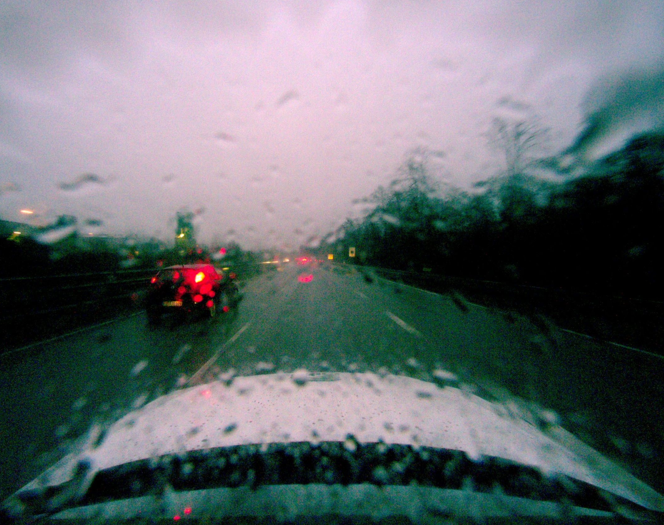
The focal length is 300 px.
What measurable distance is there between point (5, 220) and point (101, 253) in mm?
7225

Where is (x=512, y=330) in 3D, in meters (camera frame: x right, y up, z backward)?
(3.80, -1.42, -6.69)

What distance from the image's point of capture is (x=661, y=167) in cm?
3258

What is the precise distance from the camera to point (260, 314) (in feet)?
27.3

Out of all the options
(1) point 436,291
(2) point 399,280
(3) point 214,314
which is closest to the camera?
(3) point 214,314

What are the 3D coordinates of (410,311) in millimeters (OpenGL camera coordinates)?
(2221, -1383, -8837)

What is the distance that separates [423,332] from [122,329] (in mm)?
6166

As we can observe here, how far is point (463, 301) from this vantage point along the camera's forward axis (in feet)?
37.6

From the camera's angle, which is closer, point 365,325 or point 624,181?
point 365,325

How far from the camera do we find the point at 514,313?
9128mm

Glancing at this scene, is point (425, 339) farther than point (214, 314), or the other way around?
point (214, 314)

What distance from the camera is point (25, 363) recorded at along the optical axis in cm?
418

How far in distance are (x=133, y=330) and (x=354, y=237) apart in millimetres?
57354

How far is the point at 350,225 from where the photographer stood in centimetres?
6176

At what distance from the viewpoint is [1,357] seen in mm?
4556

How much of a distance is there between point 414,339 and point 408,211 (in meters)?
27.9

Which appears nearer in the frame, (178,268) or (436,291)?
(178,268)

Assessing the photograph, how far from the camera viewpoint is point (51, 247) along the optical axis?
884 inches

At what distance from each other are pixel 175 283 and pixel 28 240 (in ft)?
79.7

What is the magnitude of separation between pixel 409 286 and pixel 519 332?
444 inches

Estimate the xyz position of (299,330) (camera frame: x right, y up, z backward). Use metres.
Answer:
(-0.70, -1.43, -6.41)

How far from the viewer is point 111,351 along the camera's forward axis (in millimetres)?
5390

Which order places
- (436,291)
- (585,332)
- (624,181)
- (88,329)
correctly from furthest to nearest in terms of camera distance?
(624,181), (436,291), (585,332), (88,329)
